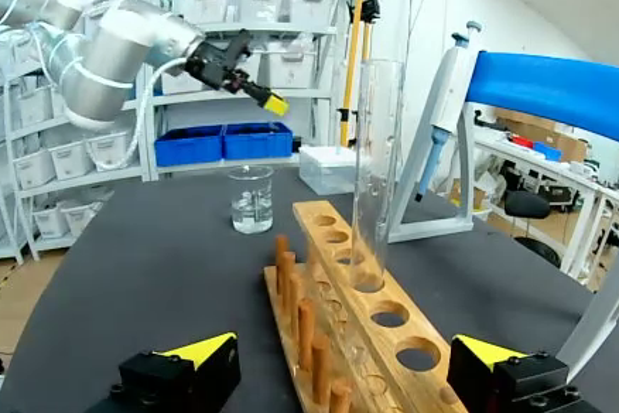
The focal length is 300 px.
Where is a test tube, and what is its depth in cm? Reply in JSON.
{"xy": [383, 74], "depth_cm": 12.3}
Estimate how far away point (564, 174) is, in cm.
135.5
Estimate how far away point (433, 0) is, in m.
2.093
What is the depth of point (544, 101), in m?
0.209
